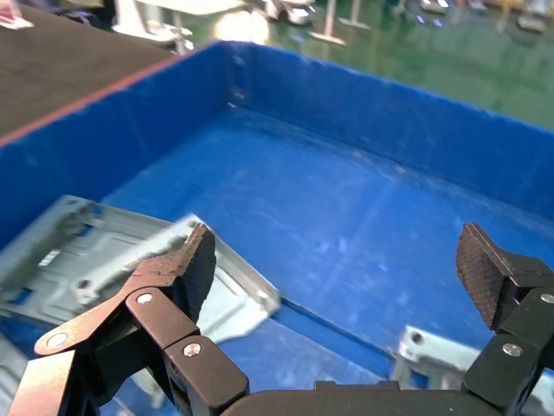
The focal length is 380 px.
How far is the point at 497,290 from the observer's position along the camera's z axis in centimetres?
11.2

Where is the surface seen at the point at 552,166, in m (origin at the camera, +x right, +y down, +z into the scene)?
(0.282, -0.042, 0.361)

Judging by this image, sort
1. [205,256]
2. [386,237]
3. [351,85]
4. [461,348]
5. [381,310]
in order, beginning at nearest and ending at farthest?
[205,256], [461,348], [381,310], [386,237], [351,85]

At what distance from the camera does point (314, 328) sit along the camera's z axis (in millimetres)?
291

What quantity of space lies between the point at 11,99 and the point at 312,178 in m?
0.557

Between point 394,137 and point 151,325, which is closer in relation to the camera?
point 151,325

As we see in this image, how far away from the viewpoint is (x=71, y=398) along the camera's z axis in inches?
3.07

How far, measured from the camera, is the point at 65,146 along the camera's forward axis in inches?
14.08

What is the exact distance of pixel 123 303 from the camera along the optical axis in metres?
0.105

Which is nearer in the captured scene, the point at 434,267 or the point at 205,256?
the point at 205,256

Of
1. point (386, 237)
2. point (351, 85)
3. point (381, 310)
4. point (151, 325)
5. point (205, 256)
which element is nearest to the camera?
point (151, 325)

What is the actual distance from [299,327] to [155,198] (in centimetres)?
20.3

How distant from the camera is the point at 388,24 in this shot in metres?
4.077

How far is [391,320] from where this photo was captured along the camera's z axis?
29.5cm

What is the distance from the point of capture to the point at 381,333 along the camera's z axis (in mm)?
287

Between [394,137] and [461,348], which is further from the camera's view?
[394,137]

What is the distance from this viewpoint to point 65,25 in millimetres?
961

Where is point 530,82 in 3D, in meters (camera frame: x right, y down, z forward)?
(2.288, -1.134, 3.213)

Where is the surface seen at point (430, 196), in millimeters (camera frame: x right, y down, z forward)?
(170, -13, 404)

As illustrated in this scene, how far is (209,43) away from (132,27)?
155.92 inches

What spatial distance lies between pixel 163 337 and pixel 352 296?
0.803ft

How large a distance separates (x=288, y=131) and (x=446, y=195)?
20.9cm

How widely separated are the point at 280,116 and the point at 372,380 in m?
0.349
